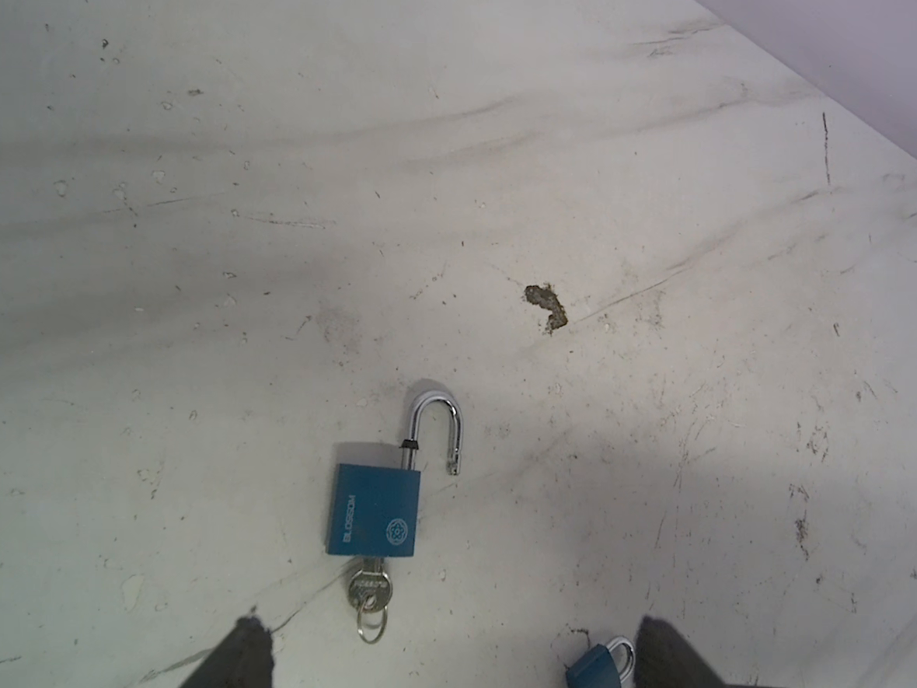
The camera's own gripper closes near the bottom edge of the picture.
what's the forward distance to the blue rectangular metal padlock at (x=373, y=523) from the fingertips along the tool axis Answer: About 106 mm.
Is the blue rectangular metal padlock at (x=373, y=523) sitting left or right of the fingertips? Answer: Left.
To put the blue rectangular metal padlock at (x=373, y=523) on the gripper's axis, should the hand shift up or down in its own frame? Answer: Down.
